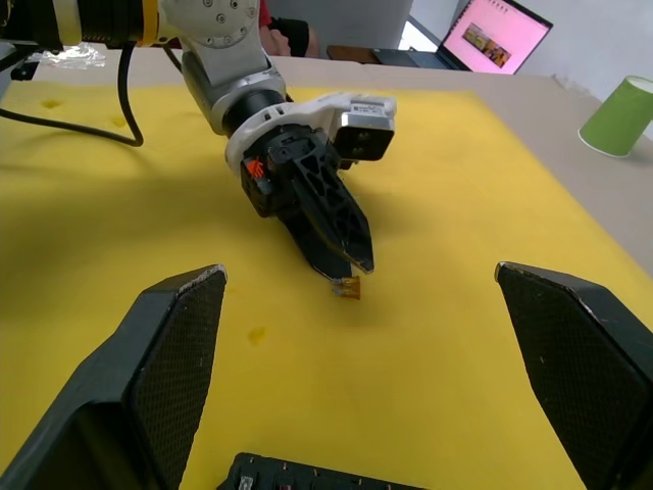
Input: which of the spot at pixel (295, 452) and the spot at pixel (567, 326) does the camera see from farther away
Reply in plain English.
Output: The spot at pixel (295, 452) lies farther out.
Input: Which is closer to where the photo was taken from, the small orange-brown fuse at (349, 288) or the spot at pixel (336, 476)? Reply in plain English.
Output: The spot at pixel (336, 476) is closest.
Input: how far away is the spot at pixel (566, 292) from the camera in this shot
Report lengths in centimetres. Roughly is fine. Reply in plain English.
Output: Roughly 7 cm.
Input: Camera-wise, the spot at pixel (634, 89) or the spot at pixel (307, 135), which is closer? Reply in plain English.
Output: The spot at pixel (307, 135) is nearer.
Input: Can you tell if the spot at pixel (359, 137) is more than 20 cm away from the camera? (yes/no)
Output: Yes
